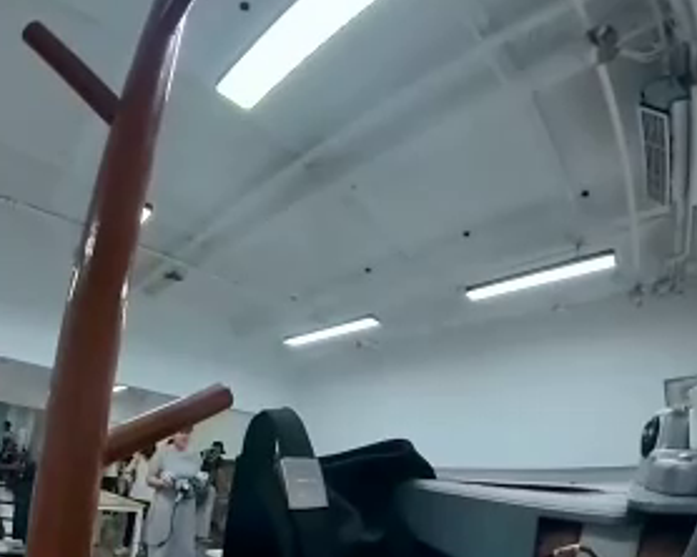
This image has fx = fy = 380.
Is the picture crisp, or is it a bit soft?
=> A bit soft, with blurry background details
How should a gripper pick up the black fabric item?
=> By the loop at its top, lifting gently
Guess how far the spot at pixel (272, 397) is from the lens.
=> 5.6 meters or so.
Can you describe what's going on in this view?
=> The camera looks up into a large white room with long bright ceiling lights and exposed pipes. A glossy reddish-brown post with pegs rises on the left, and a black fabric item with a loop and a pale tag sits near the bottom centre. In the lower left background, a few people are standing around, one of them in light clothing holding something.
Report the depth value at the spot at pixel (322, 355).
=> Close to 6.1 meters.
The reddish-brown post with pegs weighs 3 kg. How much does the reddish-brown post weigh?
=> 3 kg
